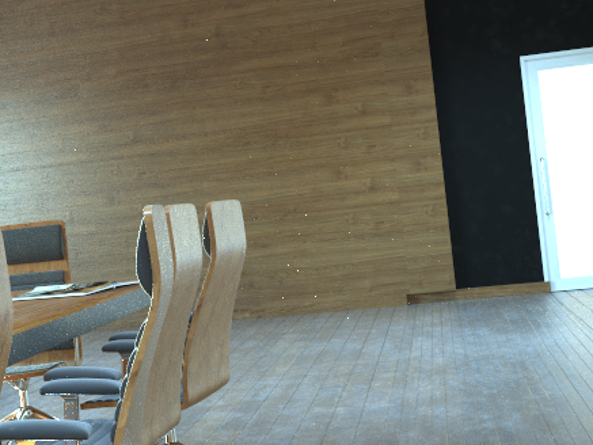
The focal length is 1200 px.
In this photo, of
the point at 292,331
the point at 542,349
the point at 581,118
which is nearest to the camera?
the point at 542,349

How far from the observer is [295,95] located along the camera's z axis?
11.4 meters

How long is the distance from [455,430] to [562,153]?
627 cm

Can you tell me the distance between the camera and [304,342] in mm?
9236

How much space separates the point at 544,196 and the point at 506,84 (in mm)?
1071

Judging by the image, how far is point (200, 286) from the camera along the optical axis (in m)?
11.6

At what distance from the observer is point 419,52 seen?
11.3m

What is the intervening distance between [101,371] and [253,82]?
8248mm

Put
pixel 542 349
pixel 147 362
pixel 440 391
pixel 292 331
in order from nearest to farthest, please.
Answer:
pixel 147 362
pixel 440 391
pixel 542 349
pixel 292 331

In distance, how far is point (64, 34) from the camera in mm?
11651

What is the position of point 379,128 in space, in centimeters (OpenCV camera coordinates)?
(76, -88, 1135)

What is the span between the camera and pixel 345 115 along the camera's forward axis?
11.4m

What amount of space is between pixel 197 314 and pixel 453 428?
1.71 metres

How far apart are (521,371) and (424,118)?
469 centimetres

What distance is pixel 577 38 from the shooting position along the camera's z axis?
36.9ft

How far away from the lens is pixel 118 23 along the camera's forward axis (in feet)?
38.0

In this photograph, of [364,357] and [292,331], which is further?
[292,331]

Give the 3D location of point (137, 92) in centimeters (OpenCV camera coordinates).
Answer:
(-154, -126, 1159)

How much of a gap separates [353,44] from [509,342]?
409 centimetres

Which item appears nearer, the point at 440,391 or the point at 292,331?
the point at 440,391

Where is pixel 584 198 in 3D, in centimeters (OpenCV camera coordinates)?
(258, -22, 1130)

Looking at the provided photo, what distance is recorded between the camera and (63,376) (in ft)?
11.2

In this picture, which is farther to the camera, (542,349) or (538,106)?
(538,106)
